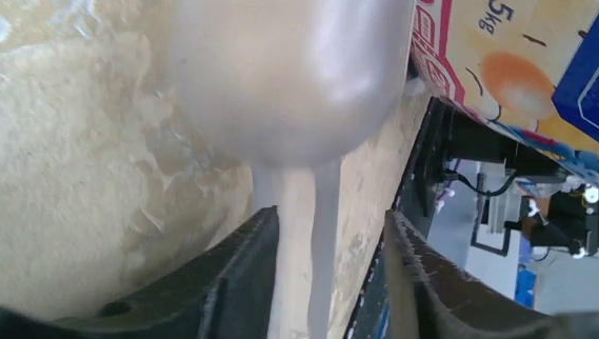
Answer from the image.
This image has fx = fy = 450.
### The point at 433,131 is less than 200mm from camera, true? Reply YES or NO.
NO.

### When you look at this picture and think about how far things are from the camera, which would you say is nearer, the point at 78,163 or the point at 367,337?
The closer one is the point at 78,163.

### What's the depth to the point at 598,148? Report lengths in millimeters. A rough figure will do.
Roughly 172mm from the viewpoint.

